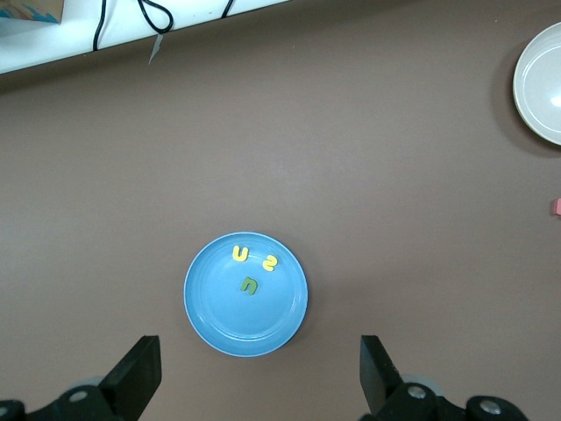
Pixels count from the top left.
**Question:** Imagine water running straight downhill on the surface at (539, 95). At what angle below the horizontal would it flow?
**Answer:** 1 deg

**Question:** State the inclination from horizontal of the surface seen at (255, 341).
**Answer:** 22 deg

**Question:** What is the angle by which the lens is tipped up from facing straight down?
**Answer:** 4 deg

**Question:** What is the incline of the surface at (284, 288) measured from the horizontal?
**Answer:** 5 deg

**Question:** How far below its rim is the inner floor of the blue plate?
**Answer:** 1.5 cm

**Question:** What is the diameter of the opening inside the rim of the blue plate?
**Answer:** 18.7 cm

